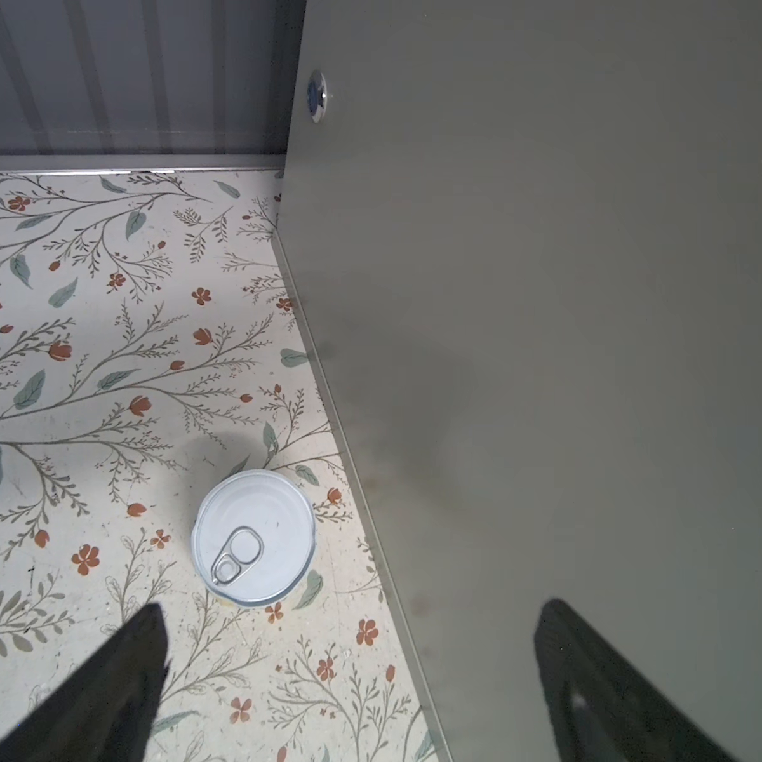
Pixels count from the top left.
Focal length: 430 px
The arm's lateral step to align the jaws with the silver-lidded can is 5.6 centimeters left.
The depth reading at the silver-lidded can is 26.3 centimeters.
